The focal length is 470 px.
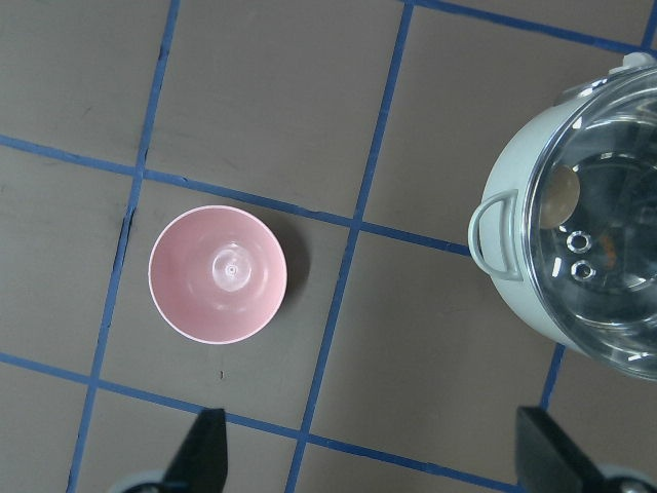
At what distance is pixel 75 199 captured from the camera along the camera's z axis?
518mm

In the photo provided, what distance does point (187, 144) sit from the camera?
1.670 ft

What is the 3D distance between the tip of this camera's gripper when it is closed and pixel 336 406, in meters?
0.374

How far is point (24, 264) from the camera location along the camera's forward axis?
0.525 meters

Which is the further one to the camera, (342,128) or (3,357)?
(3,357)

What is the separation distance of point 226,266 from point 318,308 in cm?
10.8

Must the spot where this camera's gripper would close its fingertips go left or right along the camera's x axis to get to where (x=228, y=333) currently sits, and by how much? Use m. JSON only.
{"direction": "left", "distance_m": 0.116}

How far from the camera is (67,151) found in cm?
51.6

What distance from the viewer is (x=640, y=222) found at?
44.9cm

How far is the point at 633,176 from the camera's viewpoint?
17.46 inches

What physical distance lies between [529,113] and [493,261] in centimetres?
18.5

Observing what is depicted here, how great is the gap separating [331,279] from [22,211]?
349mm

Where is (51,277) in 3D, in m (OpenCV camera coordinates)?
(-0.311, 0.036, 0.525)

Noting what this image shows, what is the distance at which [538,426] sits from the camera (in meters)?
0.131

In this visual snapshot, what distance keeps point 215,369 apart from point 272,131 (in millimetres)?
265

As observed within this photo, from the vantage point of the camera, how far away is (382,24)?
491mm

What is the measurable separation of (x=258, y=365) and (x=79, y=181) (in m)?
0.279

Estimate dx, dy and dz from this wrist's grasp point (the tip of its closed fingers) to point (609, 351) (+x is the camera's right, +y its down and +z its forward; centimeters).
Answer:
(21.3, 2.8, 22.4)

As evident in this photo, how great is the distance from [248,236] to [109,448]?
29.1 cm

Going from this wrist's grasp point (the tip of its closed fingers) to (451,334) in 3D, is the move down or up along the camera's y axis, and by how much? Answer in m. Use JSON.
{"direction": "down", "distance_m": 0.036}

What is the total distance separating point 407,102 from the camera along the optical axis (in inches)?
19.46

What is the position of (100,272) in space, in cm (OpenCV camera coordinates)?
(-25.6, 3.0, 52.2)

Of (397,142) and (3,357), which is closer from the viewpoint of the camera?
(397,142)

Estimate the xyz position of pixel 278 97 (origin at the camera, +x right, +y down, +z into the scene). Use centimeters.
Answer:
(-5.7, -15.7, 50.1)
